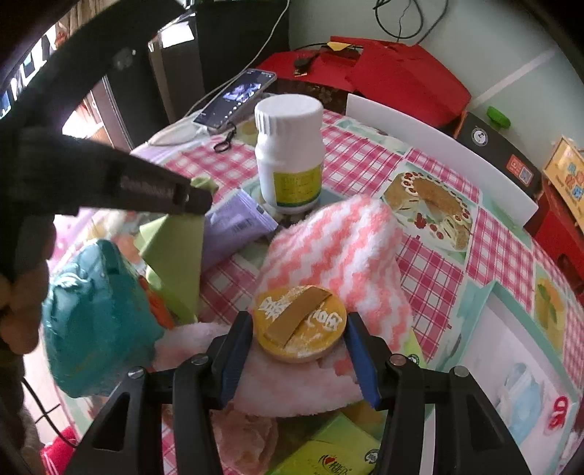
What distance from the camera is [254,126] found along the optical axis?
0.30 metres

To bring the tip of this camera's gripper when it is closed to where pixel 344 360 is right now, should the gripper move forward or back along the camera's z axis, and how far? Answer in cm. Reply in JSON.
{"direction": "back", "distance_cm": 2.9}

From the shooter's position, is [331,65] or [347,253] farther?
[331,65]

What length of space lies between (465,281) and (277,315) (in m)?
0.18

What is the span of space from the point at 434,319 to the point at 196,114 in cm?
47.3

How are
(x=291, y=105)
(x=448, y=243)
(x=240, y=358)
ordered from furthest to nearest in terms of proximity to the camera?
(x=448, y=243), (x=291, y=105), (x=240, y=358)

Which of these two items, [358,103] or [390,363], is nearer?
[390,363]

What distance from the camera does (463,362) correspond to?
12.8 centimetres

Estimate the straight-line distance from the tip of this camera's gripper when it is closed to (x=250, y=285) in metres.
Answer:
0.06

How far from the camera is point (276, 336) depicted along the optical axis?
10.1 cm

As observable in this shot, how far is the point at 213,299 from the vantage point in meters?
0.16

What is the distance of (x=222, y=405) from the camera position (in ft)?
0.20

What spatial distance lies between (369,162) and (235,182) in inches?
6.47

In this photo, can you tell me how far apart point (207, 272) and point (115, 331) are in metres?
0.11

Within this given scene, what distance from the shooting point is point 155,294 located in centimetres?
13.2

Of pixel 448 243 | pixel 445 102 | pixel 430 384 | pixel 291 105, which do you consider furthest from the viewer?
pixel 445 102

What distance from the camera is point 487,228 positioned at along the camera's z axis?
202 mm

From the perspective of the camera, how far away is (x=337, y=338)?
10.0 cm

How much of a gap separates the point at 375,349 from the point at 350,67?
1.697ft

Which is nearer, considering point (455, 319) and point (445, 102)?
point (455, 319)

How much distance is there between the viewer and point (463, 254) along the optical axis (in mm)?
185

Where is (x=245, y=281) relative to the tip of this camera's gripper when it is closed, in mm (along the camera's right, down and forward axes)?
(-41, -18, 43)

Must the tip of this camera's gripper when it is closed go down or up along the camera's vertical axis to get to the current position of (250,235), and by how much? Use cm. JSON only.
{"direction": "up", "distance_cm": 5.5}

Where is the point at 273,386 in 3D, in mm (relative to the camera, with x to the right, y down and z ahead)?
(-11, 61, 94)

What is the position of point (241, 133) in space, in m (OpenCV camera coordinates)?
(-0.081, -0.182, 0.288)

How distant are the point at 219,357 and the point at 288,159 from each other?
0.448ft

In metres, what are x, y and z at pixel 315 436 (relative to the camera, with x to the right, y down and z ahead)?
(0.011, 0.100, 0.097)
